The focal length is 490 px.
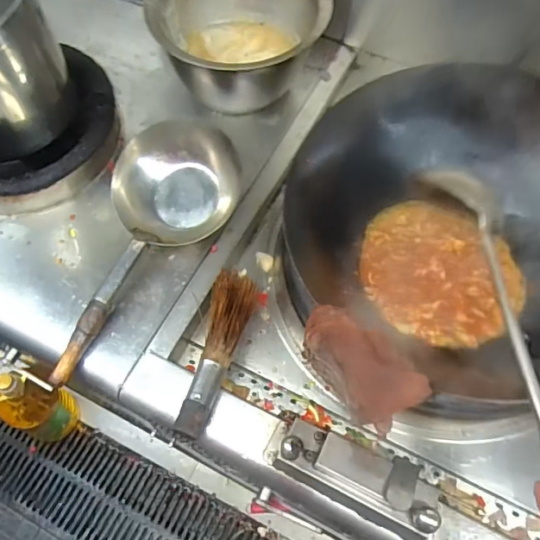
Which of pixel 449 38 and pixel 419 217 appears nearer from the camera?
pixel 419 217

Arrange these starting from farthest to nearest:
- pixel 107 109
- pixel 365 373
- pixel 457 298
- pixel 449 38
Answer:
pixel 449 38, pixel 107 109, pixel 457 298, pixel 365 373

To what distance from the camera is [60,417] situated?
125.0cm

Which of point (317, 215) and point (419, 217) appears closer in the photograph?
point (317, 215)

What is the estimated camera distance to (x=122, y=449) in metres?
1.366

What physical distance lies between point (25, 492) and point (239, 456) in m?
1.016

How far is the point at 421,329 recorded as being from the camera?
2.400ft

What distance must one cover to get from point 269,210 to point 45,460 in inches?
41.00

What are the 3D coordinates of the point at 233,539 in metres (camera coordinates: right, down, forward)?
(-0.101, 0.744, 1.268)

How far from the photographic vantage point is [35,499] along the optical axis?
1.280 meters

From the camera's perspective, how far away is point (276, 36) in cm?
100.0

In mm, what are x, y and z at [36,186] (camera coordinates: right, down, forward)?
(-377, -131, 774)

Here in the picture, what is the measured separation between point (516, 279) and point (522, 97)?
0.277 meters

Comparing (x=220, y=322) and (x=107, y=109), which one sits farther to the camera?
(x=107, y=109)

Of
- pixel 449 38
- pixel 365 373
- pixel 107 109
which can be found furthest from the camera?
pixel 449 38

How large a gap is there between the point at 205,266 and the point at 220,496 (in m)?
0.831

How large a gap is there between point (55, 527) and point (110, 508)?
0.523 feet

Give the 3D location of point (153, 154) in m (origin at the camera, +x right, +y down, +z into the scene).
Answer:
(-0.195, -0.186, 0.821)

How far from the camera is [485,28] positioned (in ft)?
3.500

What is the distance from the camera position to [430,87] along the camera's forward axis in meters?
0.789

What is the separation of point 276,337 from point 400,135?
0.376 meters

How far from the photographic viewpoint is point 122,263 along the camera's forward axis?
0.712 metres

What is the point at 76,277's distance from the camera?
0.755 metres
